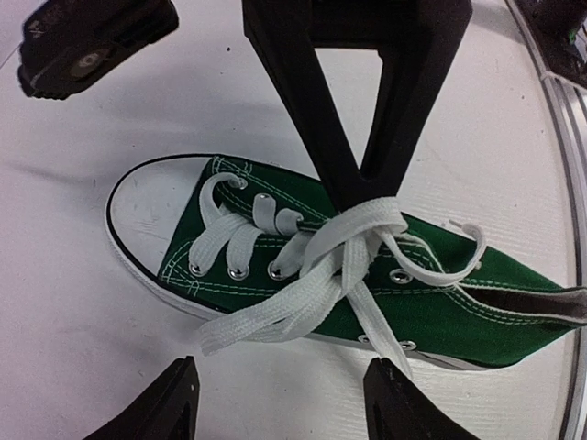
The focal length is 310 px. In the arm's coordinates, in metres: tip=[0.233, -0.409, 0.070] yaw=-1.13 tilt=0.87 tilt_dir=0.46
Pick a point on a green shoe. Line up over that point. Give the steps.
Green shoe: pixel (229, 270)
Going straight down, the gripper lands at: (290, 362)
Offset right in the picture ≈ -0.025 m
Offset up in the picture ≈ 0.041 m
Picture right, in the arm's axes = (cos(yaw), sin(yaw)) = (cos(-1.13), sin(-1.13)) = (0.427, -0.904)
Picture up, in the arm's axes = (-sin(yaw), cos(yaw)) = (0.904, 0.427)
Move = offset right × picture right + offset up × picture up = -0.025 × (0.427, -0.904) + 0.041 × (0.904, 0.427) = (0.026, 0.040) m
Target = tip + move = (0.233, -0.409) + (0.026, 0.040) = (0.259, -0.369) m
Length of the move = √(0.026² + 0.040²) = 0.048 m
Lined up to begin with (within 0.02 m)? 0.048 ≥ 0.02, so no
